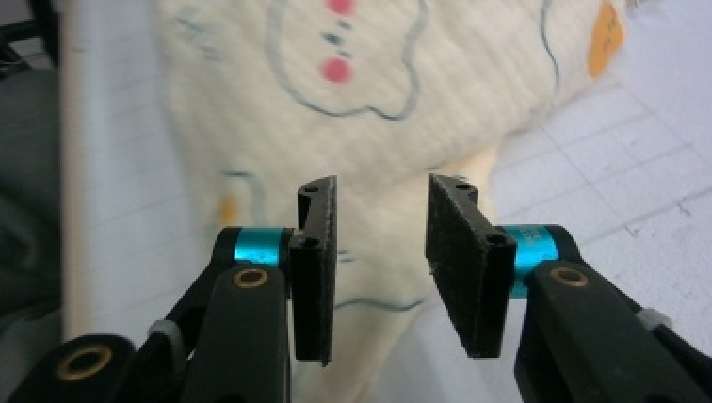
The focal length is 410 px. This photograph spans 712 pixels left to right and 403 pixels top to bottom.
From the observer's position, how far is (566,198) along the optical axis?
0.522ft

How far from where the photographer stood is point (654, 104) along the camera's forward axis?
0.183 meters

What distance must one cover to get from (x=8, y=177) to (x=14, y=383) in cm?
16.0

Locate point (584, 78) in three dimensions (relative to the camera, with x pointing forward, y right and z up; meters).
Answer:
(0.186, 0.102, 0.055)

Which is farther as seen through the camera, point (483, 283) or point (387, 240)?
point (387, 240)

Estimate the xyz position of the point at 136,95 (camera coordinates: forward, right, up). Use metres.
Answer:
(0.196, -0.108, 0.053)

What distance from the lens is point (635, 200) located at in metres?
0.158

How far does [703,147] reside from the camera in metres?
0.170

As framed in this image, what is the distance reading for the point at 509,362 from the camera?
12.9 cm

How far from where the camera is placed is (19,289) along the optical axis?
253 millimetres

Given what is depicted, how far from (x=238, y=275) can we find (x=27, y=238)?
287mm

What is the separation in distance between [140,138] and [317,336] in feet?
0.495

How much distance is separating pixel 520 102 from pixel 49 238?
307 millimetres

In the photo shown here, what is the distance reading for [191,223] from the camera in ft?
0.517

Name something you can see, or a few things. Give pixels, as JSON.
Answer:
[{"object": "cloth", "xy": [356, 91]}]

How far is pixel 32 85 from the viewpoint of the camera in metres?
0.322

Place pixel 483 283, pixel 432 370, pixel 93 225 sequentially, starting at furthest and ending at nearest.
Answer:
1. pixel 93 225
2. pixel 432 370
3. pixel 483 283

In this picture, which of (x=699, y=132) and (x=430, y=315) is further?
(x=699, y=132)
